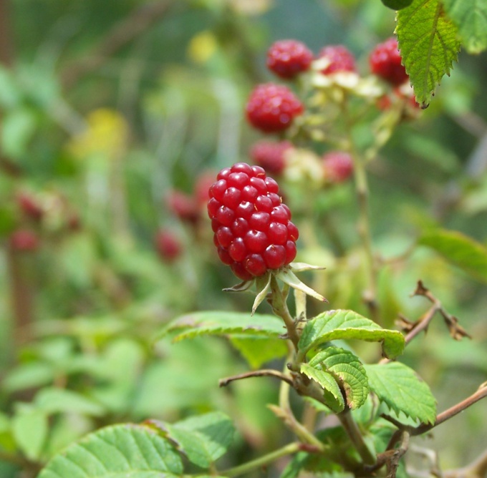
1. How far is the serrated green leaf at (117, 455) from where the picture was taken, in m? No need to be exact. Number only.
0.18
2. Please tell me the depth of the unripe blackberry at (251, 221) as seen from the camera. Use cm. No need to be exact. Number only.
17
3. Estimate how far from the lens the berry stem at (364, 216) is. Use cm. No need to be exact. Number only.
25
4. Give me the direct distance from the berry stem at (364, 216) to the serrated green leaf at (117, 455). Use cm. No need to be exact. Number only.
11
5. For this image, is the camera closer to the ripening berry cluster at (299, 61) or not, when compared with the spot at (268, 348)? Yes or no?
no
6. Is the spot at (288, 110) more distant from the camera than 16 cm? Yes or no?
yes
